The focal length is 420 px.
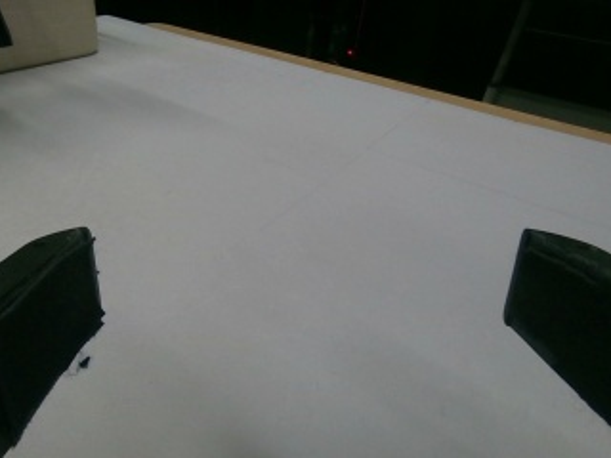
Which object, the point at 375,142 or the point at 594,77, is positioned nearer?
the point at 375,142

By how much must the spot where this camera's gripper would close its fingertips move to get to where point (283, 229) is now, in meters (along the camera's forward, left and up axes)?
(0.115, 0.010, 0.008)

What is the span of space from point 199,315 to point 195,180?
0.369 ft

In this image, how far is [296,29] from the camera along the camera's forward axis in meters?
1.534

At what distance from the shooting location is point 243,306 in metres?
0.179

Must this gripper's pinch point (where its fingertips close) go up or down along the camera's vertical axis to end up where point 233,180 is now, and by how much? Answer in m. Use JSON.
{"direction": "up", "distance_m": 0.040}

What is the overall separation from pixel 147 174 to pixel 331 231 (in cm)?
12.3

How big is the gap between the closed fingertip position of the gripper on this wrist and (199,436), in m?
0.070

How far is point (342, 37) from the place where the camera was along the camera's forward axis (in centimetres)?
191.2

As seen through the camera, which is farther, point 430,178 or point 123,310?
point 430,178

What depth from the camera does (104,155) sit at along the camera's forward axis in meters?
0.271

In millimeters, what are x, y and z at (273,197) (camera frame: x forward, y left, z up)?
(252, 20, 19)

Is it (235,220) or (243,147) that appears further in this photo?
(243,147)

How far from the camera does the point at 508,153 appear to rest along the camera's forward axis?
342 millimetres

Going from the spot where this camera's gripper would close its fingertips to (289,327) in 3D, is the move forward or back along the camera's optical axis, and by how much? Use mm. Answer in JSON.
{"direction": "forward", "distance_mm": 61}

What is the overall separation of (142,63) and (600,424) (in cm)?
47.3

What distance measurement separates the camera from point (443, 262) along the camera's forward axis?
221mm

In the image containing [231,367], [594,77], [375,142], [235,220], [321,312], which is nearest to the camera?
[231,367]

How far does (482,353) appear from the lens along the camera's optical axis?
6.95 inches

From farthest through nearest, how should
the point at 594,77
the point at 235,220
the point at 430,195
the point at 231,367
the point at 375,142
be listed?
the point at 594,77 > the point at 375,142 > the point at 430,195 > the point at 235,220 > the point at 231,367

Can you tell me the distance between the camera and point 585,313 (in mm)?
78

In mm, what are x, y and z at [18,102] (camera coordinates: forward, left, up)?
(327, 243, 108)

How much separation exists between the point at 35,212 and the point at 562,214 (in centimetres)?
31.5

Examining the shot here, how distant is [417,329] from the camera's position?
0.182 metres

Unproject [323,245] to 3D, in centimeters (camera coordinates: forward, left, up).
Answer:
(22.0, -0.9, -0.9)

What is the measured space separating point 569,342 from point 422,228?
16.6 centimetres

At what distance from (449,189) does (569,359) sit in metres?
0.214
